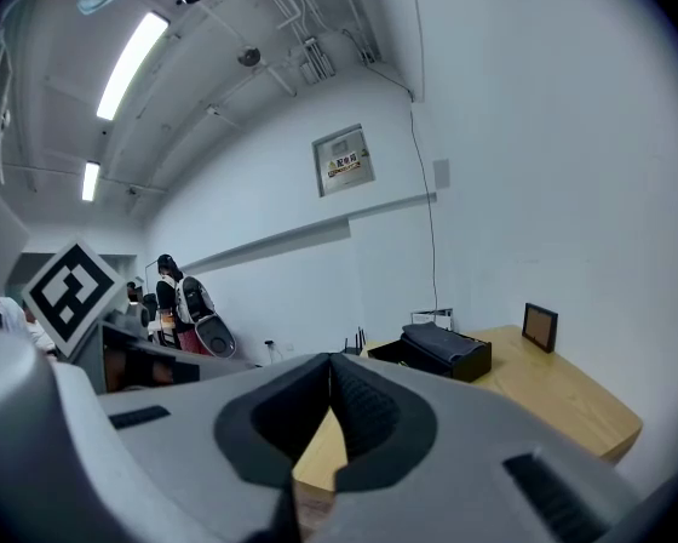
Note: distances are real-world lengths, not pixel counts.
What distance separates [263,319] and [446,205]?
77.94 inches

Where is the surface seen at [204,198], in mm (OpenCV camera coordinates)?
(-1867, -1012, 2052)

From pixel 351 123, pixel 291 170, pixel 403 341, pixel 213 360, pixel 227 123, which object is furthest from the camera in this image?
pixel 227 123

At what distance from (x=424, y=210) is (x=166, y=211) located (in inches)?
169.05

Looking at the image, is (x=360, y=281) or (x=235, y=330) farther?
(x=235, y=330)

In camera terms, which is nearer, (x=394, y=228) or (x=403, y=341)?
(x=403, y=341)

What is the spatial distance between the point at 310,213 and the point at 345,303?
80.5cm

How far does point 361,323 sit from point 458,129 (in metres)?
1.427

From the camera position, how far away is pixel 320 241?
1599mm

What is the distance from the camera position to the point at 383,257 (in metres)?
1.308

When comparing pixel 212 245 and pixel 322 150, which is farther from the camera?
pixel 212 245

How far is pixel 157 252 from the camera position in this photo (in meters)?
2.828

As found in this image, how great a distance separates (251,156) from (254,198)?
0.540m

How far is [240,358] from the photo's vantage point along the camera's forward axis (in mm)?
2059

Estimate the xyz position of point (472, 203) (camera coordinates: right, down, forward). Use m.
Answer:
(0.669, -0.333, 0.768)

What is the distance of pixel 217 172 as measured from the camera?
1.933 m

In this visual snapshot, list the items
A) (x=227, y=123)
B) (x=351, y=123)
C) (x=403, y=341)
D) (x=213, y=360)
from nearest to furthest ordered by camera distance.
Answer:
(x=213, y=360) → (x=403, y=341) → (x=351, y=123) → (x=227, y=123)

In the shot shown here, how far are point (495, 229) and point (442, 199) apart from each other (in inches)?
22.66

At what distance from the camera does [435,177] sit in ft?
3.396

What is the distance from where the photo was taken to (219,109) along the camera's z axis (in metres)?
1.433

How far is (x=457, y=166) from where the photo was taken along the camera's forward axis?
83.2 cm

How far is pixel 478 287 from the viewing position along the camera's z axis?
2.829ft

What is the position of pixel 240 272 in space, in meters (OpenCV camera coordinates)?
(-1.165, 0.013, 1.987)
